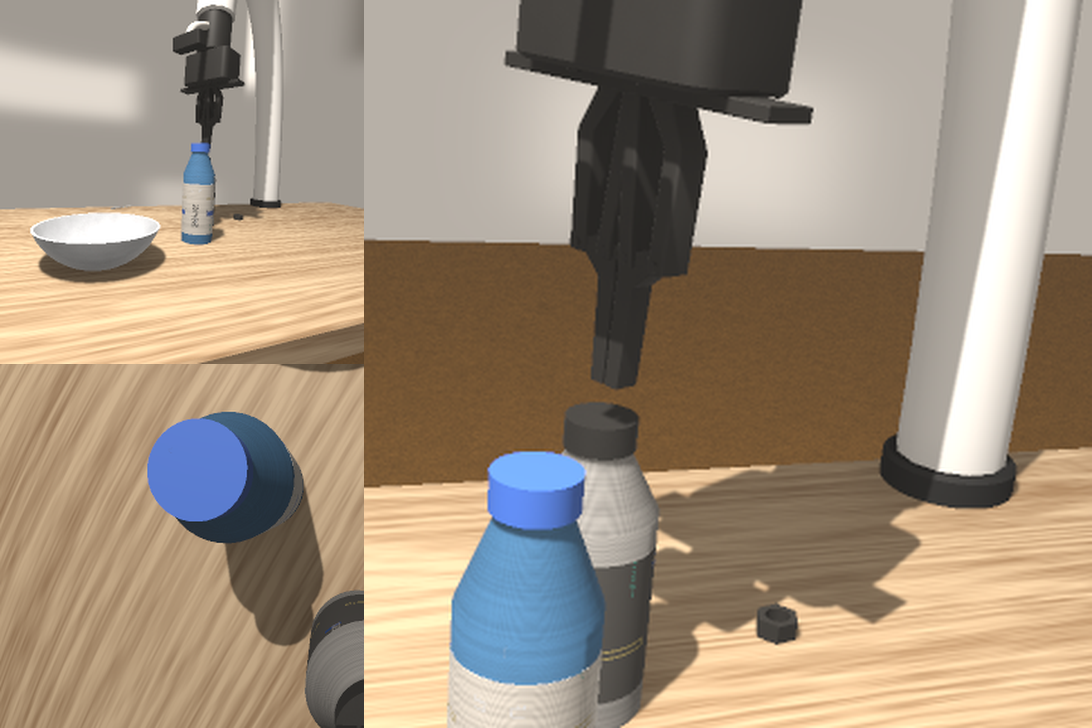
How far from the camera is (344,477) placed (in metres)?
0.289

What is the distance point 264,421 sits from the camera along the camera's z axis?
29.8 cm

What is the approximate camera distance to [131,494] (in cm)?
32.3

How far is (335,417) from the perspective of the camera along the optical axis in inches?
11.31

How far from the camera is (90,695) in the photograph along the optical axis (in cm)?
34.2
